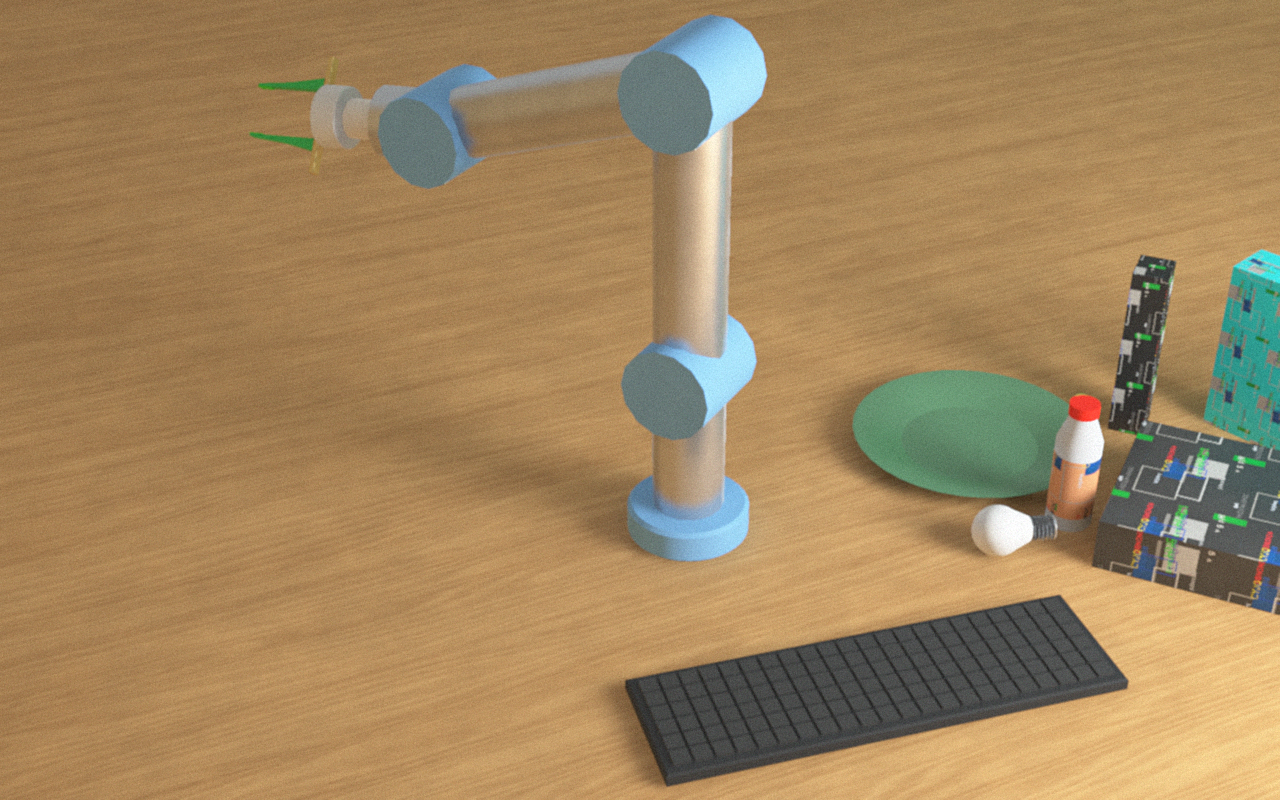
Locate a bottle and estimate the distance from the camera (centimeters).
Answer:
[1076,466], 172.6 centimeters

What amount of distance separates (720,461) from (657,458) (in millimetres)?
62

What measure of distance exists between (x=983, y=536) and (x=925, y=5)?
1669mm

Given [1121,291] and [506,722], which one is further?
[1121,291]

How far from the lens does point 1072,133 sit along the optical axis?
263.6 cm

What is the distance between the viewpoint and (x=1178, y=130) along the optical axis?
2643 mm

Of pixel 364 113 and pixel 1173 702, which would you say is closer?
pixel 1173 702

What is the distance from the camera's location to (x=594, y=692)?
1.566 m

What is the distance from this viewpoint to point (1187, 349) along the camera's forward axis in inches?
81.88

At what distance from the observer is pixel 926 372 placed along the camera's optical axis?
1998 mm

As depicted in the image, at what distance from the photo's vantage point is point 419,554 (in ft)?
5.723

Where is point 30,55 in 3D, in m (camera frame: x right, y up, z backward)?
(-1.041, 0.588, -2.955)

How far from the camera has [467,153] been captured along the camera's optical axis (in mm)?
1695

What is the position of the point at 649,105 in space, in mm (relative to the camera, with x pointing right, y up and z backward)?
(8, 255, -1496)

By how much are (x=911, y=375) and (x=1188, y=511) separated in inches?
15.57

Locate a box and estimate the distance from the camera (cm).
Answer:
[1141,343], 186.3 cm

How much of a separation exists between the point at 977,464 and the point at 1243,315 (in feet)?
1.064

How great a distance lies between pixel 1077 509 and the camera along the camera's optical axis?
5.752 ft

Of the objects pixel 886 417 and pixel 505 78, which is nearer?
pixel 505 78
